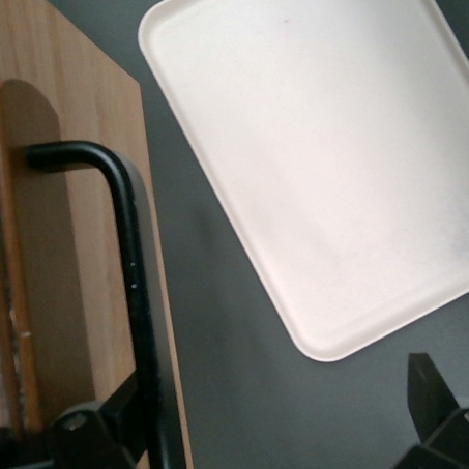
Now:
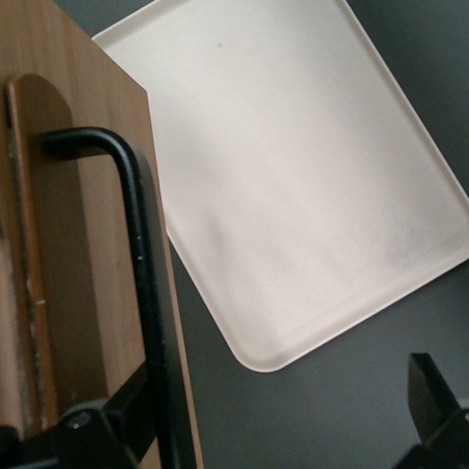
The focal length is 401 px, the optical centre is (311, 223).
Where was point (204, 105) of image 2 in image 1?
[269, 83]
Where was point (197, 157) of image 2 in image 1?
[260, 138]
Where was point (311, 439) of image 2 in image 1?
[367, 430]
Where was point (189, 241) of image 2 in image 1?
[250, 225]
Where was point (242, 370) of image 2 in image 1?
[300, 358]
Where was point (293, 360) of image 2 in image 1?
[356, 350]
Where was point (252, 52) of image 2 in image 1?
[321, 30]
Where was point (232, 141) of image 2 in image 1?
[297, 123]
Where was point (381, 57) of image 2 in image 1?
[455, 42]
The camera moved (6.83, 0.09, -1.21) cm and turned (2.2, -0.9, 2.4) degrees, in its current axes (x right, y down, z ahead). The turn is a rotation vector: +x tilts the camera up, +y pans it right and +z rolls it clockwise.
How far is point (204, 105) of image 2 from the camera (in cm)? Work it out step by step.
In image 1: (269, 83)
Lens distortion: small
Without the rotation = (269, 83) rotated by (-2.2, 0.9, -2.4) degrees = (270, 102)
Shift in x = 270 - 204 = 66 px
Pixels from centre = 270 - 311 = -41 px
Depth = (focal length * move right - pixels from centre * move ahead) / shift = (401 * 6.83 - (-41) * (-1.21)) / 66 = (2738.83 - 49.61) / 66 = 2689.22 / 66 = 40.7 cm
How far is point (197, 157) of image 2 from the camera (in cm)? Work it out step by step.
In image 1: (260, 138)
Lens distortion: small
Without the rotation = (260, 138) rotated by (-2.2, 0.9, -2.4) degrees = (264, 156)
Shift in x = 264 - 197 = 67 px
Pixels from centre = 264 - 311 = -47 px
Depth = (focal length * move right - pixels from centre * move ahead) / shift = (401 * 6.83 - (-47) * (-1.21)) / 67 = (2738.83 - 56.87) / 67 = 2681.96 / 67 = 40.0 cm
